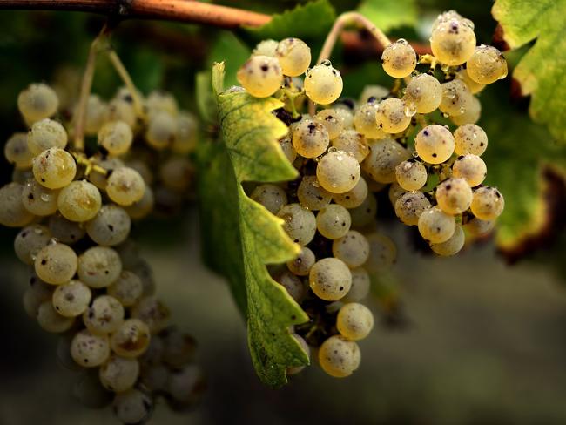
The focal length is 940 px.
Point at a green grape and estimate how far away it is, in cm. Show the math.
Position in the image: (260, 76)
Opposite edges: (236, 77), (282, 75)
Span in pixels = √((282 − 236)² + (77 − 75)²) = 46 px
Actual span ≈ 1.5 cm
Distance = focal length × actual span / span in pixels = 940 × 1.5 / 46 = 30.7 cm
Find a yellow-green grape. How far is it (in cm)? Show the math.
Position in the image: (453, 41)
Opposite edges: (444, 63), (461, 18)
Span in pixels = √((461 − 444)² + (63 − 18)²) = 48 px
Actual span ≈ 1.6 cm
Distance = focal length × actual span / span in pixels = 940 × 1.6 / 48 = 31.3 cm
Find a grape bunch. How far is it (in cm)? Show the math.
Position in the image: (367, 168)
Opposite edges: (297, 372), (443, 14)
Span in pixels = √((443 − 297)² + (372 − 14)²) = 387 px
Actual span ≈ 13.0 cm
Distance = focal length × actual span / span in pixels = 940 × 13.0 / 387 = 31.6 cm
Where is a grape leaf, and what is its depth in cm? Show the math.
Position in the image: (249, 225)
Opposite edges: (220, 64), (272, 385)
Span in pixels = √((272 − 220)² + (385 − 64)²) = 325 px
Actual span ≈ 10.5 cm
Distance = focal length × actual span / span in pixels = 940 × 10.5 / 325 = 30.4 cm
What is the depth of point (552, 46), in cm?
33.2
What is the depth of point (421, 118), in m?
0.324
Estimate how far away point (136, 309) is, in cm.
35.9
